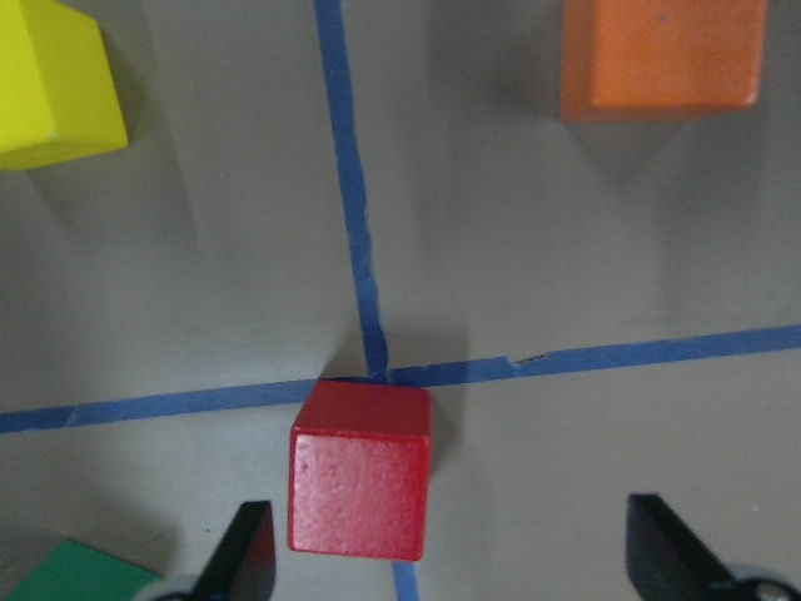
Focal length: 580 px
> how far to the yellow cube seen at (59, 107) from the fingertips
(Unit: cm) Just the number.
17.4
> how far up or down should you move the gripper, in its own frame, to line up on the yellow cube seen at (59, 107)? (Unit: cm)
up 11.7
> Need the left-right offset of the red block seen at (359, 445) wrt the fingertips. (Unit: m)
left 0.027
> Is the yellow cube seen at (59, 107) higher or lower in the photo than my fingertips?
higher
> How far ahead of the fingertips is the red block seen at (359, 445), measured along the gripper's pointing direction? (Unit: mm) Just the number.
43
